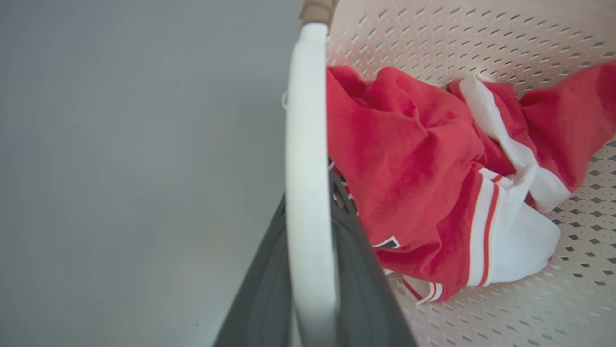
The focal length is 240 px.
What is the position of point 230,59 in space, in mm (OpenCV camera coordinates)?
(-78, -110, 237)

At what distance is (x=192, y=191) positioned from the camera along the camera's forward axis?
9.06 inches

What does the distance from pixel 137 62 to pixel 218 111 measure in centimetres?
9.3

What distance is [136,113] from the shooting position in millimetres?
226

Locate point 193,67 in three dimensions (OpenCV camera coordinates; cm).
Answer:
(-11.4, -10.0, 23.4)

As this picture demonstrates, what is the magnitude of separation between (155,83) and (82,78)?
0.075 metres

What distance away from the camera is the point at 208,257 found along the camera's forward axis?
8.74 inches

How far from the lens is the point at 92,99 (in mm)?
222

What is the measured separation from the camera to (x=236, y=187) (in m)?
0.232

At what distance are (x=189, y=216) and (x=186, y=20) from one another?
19.9 cm

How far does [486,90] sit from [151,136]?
29.9cm

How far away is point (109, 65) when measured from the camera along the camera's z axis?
0.224 meters

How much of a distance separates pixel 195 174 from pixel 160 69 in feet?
0.366

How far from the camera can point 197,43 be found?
234mm

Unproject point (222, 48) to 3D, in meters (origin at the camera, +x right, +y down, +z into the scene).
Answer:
(-0.087, -0.120, 0.237)

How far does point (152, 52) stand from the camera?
0.228 metres

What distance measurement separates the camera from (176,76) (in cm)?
23.1

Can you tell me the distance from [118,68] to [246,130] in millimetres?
141
